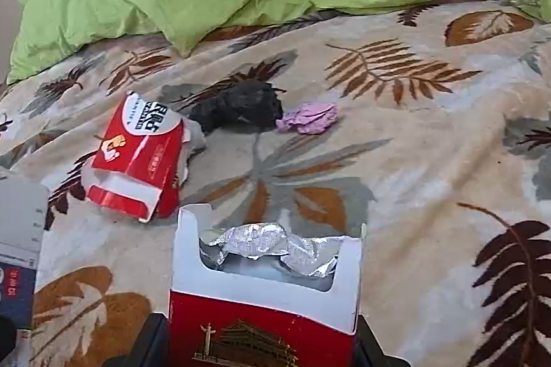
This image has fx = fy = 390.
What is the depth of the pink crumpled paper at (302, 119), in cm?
31.6
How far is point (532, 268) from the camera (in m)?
0.174
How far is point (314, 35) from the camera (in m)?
0.457
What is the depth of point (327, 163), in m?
0.283
